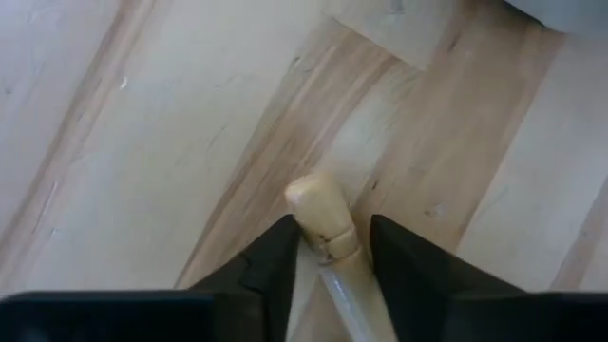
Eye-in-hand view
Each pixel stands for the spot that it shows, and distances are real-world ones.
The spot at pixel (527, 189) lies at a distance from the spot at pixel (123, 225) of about 12.2 centimeters.
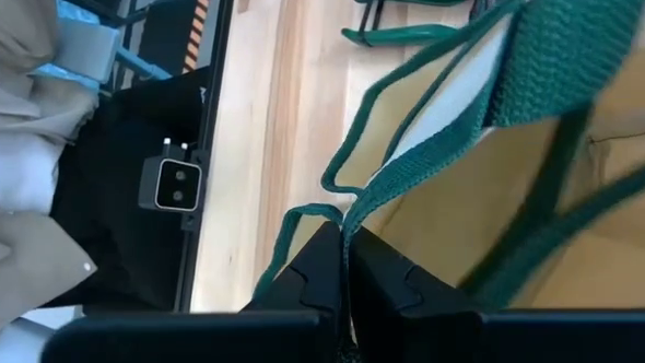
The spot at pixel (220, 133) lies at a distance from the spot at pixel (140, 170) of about 29.1 centimeters.
